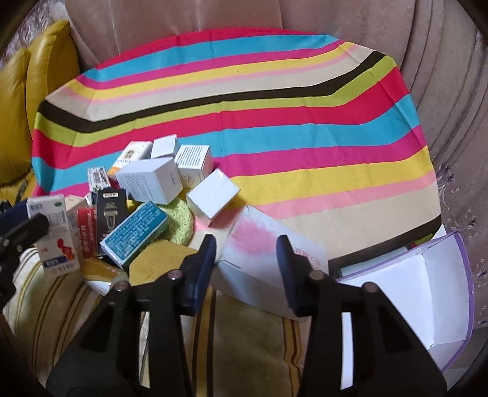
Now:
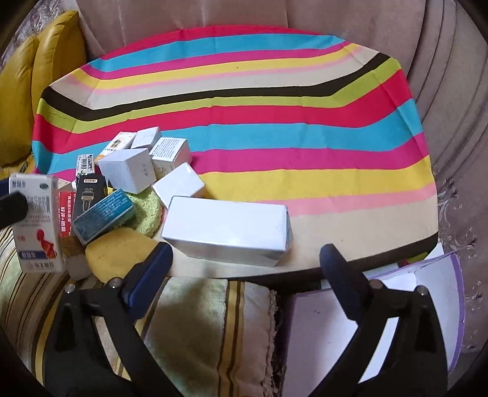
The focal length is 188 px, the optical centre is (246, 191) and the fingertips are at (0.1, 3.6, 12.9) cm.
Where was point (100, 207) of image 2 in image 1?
[132, 222]
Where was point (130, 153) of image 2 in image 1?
[155, 163]
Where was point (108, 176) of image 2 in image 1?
[129, 189]
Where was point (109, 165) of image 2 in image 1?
[131, 177]
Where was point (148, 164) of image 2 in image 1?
[175, 173]
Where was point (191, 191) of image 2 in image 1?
[227, 197]
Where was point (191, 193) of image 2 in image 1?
[228, 199]
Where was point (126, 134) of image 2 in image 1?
[138, 144]
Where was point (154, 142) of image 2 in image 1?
[175, 150]
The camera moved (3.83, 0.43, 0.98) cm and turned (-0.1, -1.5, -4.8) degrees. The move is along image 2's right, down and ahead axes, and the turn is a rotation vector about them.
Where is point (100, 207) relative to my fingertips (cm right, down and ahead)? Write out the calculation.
Same point in image 1: (132, 222)
Lens distortion: too large to triangulate
Depth by eye ~ 14.2 cm
Right of the camera ~ -14.2 cm
Down from the camera ~ 1.6 cm
From the fingertips = (right, down, depth) - fingertips = (-14.2, 1.6, 14.2) - (0.1, 3.6, 12.9) = (-14.3, -2.0, 1.3) cm
Between the fingers? no
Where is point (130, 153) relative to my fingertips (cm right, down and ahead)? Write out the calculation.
Same point in image 1: (155, 163)
Lens distortion: too large to triangulate
Depth by eye ~ 17.7 cm
Right of the camera ~ -12.7 cm
Down from the camera ~ -4.2 cm
From the fingertips = (right, down, depth) - fingertips = (-12.7, -4.2, 17.7) - (0.1, 3.6, 12.9) = (-12.8, -7.8, 4.8) cm
Between the fingers? no
